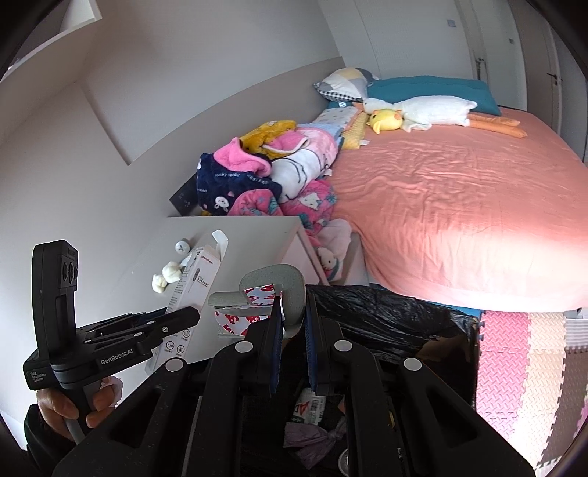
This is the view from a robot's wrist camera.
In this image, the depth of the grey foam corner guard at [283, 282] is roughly 0.125 metres.
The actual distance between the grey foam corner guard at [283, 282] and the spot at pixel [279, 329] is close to 0.035 metres.
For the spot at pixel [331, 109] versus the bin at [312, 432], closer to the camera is the bin at [312, 432].
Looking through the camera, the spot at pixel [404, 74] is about 1.759 metres away.
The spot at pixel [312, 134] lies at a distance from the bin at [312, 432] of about 0.999 metres.
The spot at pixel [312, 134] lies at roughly 0.865 metres from the camera.
